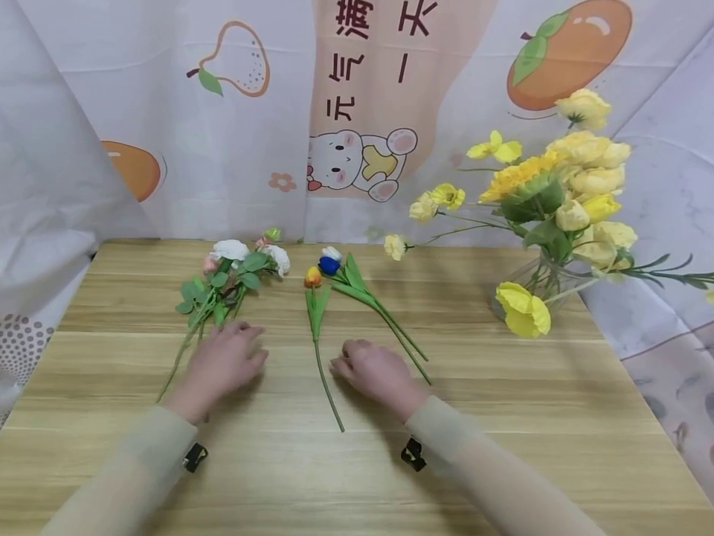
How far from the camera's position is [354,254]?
75.9 centimetres

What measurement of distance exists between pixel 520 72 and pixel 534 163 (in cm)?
19.5

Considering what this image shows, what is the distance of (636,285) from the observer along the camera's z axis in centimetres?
67.2

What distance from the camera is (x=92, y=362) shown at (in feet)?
1.717

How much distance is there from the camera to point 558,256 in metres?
0.567

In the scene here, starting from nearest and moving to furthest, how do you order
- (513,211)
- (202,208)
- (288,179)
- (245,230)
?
(513,211) < (288,179) < (202,208) < (245,230)

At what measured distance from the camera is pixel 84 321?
0.571 m

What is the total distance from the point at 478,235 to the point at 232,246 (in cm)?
54.2

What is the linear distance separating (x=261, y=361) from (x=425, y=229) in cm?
46.9

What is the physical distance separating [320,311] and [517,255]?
1.655 feet

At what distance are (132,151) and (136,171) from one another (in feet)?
0.135

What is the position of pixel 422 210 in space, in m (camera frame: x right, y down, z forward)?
(0.100, -0.100, 0.560)

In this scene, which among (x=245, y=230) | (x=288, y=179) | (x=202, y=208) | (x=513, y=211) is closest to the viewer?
(x=513, y=211)

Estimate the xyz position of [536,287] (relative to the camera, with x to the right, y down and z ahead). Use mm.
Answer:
(324, 40, 681)

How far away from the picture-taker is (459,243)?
0.815 meters

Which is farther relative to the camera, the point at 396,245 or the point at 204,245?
the point at 204,245

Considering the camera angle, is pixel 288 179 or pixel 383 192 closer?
pixel 288 179

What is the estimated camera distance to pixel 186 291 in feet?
2.074

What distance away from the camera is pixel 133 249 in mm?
685

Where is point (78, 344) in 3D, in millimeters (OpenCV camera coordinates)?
(-479, 148, 540)

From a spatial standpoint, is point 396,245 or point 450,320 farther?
point 450,320

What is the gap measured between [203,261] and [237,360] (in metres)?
0.342

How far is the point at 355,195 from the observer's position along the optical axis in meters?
0.680
